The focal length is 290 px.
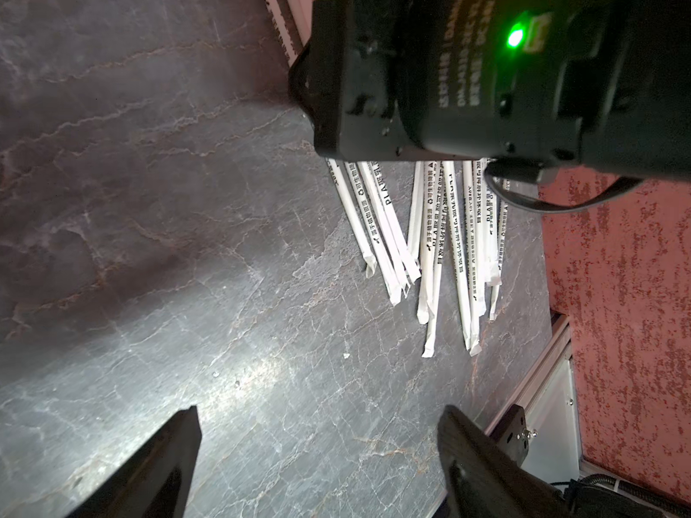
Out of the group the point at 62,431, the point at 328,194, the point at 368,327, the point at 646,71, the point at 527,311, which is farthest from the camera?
the point at 527,311

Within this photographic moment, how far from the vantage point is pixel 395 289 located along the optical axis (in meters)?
0.25

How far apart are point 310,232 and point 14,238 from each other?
0.466 feet

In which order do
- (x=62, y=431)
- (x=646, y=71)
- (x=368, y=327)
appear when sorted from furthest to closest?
(x=368, y=327) > (x=62, y=431) > (x=646, y=71)

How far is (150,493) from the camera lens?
0.07 meters

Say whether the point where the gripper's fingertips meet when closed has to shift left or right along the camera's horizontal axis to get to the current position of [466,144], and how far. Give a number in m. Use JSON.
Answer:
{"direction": "right", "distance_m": 0.051}

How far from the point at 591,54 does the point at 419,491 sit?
0.32m

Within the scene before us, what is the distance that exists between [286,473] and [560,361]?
0.50 meters

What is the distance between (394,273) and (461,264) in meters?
0.09

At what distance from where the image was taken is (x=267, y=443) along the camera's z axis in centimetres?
17.8

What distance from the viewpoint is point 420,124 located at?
110 mm

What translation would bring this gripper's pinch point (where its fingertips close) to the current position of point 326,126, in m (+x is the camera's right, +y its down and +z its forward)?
(0.003, -0.094, 0.008)

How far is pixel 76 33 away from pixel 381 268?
0.21 meters

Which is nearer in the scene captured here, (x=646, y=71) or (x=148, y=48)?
(x=646, y=71)

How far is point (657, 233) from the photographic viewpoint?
0.43 metres

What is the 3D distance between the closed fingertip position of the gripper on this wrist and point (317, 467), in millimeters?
139

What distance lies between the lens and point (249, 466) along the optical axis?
0.17m

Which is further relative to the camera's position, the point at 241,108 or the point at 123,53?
the point at 241,108

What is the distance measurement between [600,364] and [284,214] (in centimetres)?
60.1

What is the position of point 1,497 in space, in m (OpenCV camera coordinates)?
(-0.136, 0.089, 0.102)

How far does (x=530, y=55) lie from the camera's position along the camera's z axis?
82 mm

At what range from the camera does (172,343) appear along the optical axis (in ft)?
0.46

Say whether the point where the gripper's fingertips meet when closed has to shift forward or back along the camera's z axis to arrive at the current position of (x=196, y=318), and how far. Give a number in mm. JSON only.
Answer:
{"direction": "forward", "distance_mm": 54}

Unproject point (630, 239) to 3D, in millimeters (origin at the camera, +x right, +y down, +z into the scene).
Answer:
(395, -25, 448)

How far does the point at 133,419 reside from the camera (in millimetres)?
131

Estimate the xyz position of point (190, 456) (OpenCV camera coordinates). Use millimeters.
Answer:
(-48, 57, 86)

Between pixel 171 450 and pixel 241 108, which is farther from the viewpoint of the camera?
pixel 241 108
